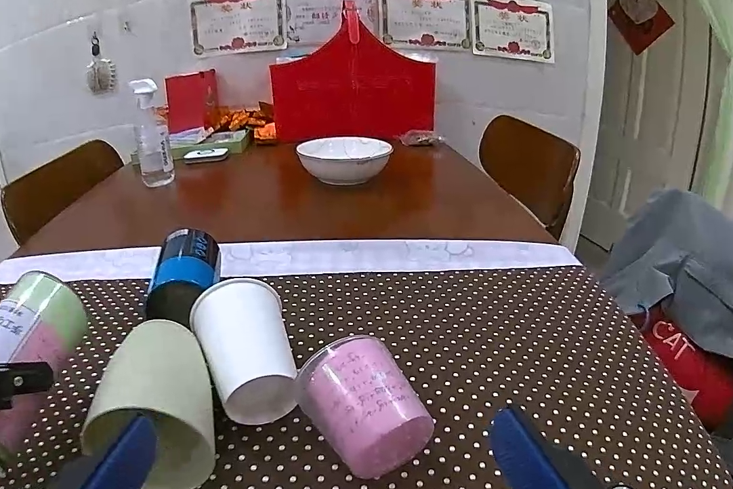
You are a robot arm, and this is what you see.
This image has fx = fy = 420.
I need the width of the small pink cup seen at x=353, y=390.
5.8 centimetres
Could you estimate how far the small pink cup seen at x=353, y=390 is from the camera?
22.7 centimetres
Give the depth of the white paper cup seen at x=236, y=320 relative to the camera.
27.8 centimetres
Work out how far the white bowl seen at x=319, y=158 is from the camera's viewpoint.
65.0 centimetres
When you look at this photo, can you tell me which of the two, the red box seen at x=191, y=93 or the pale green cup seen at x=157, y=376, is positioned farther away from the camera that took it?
The red box
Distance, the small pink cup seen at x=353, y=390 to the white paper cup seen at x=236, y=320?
9.8 centimetres
